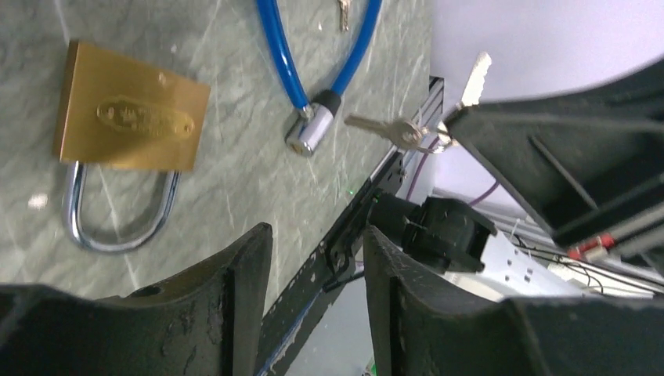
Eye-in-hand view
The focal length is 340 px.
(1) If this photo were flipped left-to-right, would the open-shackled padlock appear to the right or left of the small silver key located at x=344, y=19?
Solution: right
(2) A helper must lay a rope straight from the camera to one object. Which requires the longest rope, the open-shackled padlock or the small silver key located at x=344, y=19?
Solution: the small silver key
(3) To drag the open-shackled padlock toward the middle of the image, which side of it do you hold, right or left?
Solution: right
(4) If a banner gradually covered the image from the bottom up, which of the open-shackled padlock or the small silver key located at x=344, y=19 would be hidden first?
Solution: the open-shackled padlock
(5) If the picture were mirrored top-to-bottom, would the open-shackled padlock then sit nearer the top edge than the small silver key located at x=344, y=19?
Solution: yes
